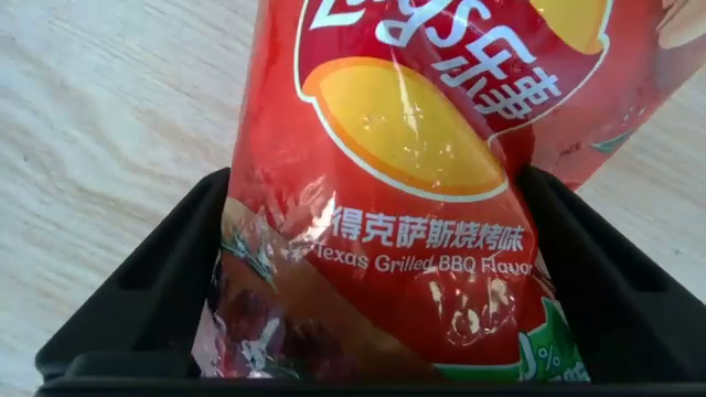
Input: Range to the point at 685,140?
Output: 18.1 cm
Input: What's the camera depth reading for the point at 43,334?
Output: 13.1 cm
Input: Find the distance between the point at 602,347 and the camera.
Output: 7.9 cm
